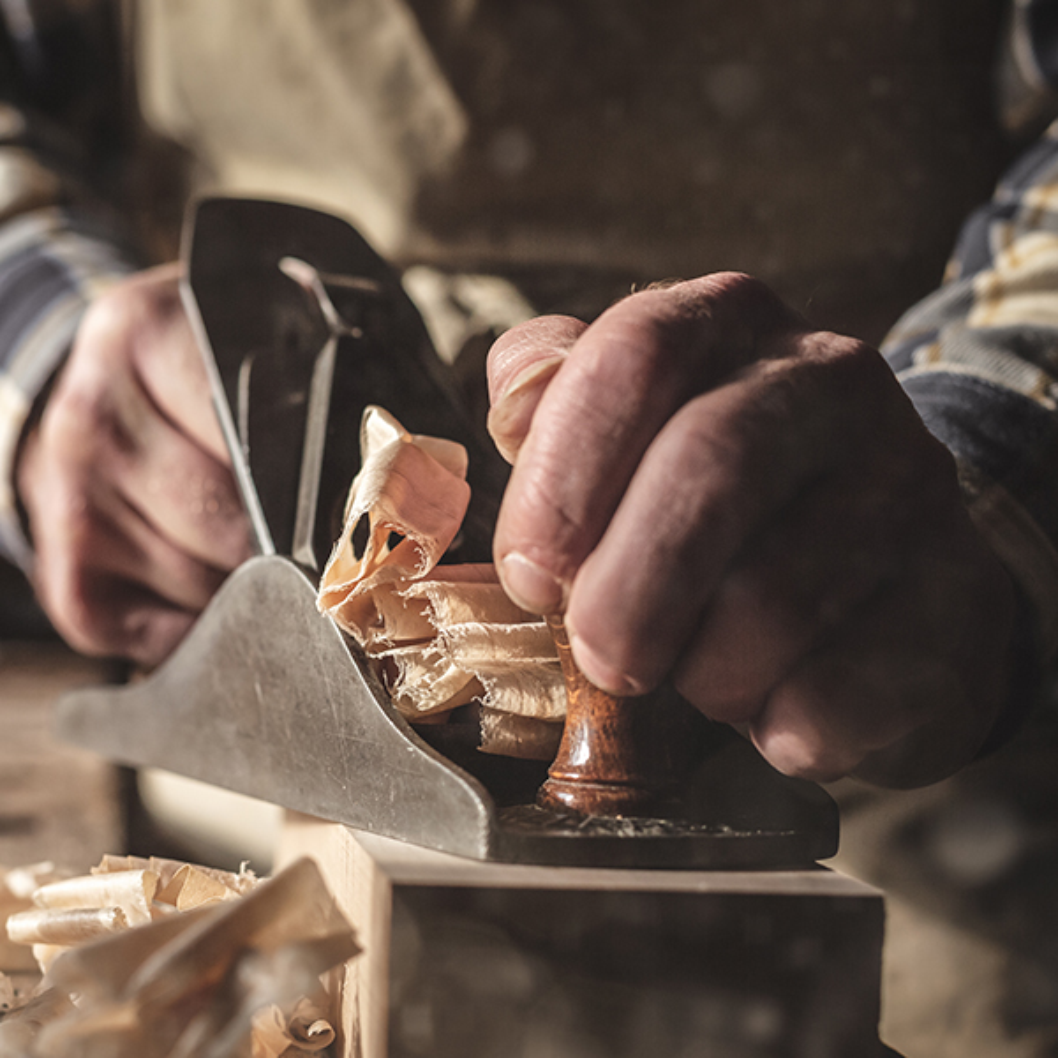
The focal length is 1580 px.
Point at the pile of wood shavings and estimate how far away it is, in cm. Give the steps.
Position in the image: (436, 602)
Edges: (365, 411), (531, 757)
Apparent span = √((531 - 365)² + (757 - 411)²) = 384 px
Physical span ≈ 7.6 cm
Distance from the camera = focal length × physical span / apparent span = 1580 × 7.6 / 384 = 31.3 cm
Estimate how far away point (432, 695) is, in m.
0.307
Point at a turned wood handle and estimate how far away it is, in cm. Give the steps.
Position in the image: (602, 748)
Edges: (561, 618), (619, 815)
Apparent span = √((619 - 561)² + (815 - 618)²) = 205 px
Physical span ≈ 3.7 cm
Distance from the camera = focal length × physical span / apparent span = 1580 × 3.7 / 205 = 28.5 cm
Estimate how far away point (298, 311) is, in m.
0.444
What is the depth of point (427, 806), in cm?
27.7
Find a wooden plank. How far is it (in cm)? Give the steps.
Position in the image: (595, 956)
Edges: (277, 861), (875, 977)
Apparent span = √((875 - 277)² + (977 - 861)²) = 609 px
Physical span ≈ 9.7 cm
Distance from the camera = focal length × physical span / apparent span = 1580 × 9.7 / 609 = 25.2 cm
